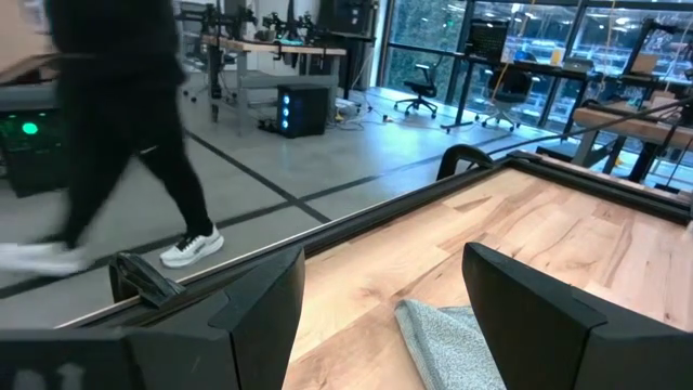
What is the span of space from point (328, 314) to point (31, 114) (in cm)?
253.8

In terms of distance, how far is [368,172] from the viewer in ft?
9.735

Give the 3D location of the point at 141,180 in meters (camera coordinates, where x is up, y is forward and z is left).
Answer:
(0.126, 2.393, 1.435)

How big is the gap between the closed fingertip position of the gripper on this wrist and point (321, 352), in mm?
198

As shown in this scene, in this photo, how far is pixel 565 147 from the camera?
128.56 inches

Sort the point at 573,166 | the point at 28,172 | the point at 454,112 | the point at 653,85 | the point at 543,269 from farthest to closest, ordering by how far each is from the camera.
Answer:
1. the point at 454,112
2. the point at 653,85
3. the point at 28,172
4. the point at 573,166
5. the point at 543,269

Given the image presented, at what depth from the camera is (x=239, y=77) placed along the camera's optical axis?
319.1 cm

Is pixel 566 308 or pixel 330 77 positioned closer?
pixel 566 308

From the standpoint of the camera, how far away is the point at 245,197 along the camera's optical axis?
7.615ft

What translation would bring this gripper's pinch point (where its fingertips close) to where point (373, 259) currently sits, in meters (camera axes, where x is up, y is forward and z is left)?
(-0.050, 0.287, -0.016)

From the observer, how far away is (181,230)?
191.8 cm

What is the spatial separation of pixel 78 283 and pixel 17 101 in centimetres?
125.5

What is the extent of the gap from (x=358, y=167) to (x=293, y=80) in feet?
3.939

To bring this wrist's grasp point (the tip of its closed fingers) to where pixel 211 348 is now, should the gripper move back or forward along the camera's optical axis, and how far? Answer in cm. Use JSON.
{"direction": "back", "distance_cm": 5.7}

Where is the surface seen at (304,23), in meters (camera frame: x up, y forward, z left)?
(1.774, 3.531, 0.459)

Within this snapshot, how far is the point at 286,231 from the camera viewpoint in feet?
6.615

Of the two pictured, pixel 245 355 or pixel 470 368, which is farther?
pixel 470 368

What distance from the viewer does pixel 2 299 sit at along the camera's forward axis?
1.362m

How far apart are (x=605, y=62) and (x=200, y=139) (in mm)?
4042

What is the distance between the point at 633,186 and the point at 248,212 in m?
1.883

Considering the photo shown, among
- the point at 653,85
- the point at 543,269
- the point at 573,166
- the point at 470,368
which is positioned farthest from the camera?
the point at 653,85

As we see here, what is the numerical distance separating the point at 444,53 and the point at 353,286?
16.641ft

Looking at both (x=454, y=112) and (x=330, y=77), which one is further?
(x=454, y=112)

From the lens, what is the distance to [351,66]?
447.2 centimetres

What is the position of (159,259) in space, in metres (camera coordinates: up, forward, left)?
(-0.293, 1.678, 0.917)

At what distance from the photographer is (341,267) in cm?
37.7

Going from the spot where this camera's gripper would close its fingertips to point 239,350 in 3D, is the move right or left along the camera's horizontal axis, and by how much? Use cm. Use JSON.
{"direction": "left", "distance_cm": 2.9}
